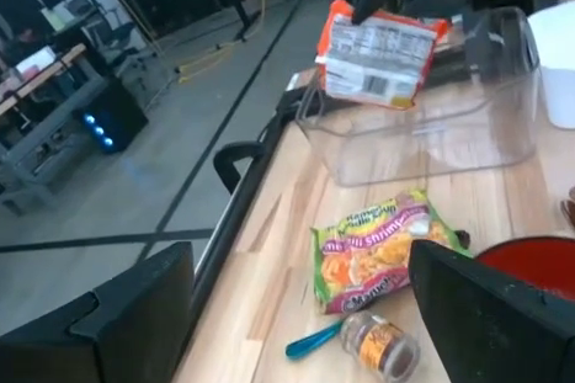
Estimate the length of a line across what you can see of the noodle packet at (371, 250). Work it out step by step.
True size ≈ 13.2 cm
Opposite edges: (315, 279), (439, 217)
Size in pixels = √((439 - 315)² + (279 - 217)²) = 139 px
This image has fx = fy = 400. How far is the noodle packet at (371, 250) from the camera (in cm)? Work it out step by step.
Depth = focal length × true size / size in pixels = 400 × 13.2 / 139 = 38.0 cm
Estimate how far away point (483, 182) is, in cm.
42.8
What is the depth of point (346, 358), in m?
0.352
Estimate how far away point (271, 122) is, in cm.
71.3
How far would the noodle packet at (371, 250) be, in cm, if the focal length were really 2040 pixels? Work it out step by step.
Depth = focal length × true size / size in pixels = 2040 × 13.2 / 139 = 193.7 cm
